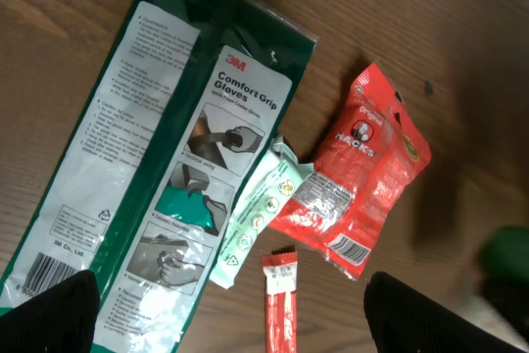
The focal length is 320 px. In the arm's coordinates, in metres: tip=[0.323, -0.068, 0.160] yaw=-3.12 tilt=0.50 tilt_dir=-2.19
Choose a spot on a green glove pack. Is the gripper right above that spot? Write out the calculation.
Green glove pack: at (150, 176)
Where the gripper would land: (167, 211)
Offset right in the picture ~ -0.011 m
Offset up in the picture ~ 0.024 m
Picture right, in the arm's axes = (cos(yaw), sin(yaw)) = (cos(-3.12), sin(-3.12)) = (-1.000, -0.022)
Picture up, in the arm's axes = (-sin(yaw), cos(yaw)) = (0.022, -1.000)
Move = offset right * picture right + offset up * picture up = -0.011 * (-1.000, -0.022) + 0.024 * (0.022, -1.000) = (0.012, -0.024) m
New position = tip + move = (0.323, -0.068) + (0.012, -0.024) = (0.335, -0.092) m
Length of the move = sqrt(0.012**2 + (-0.024)**2) = 0.027 m
Lined up (within 0.02 m)? 0.027 >= 0.02, so no
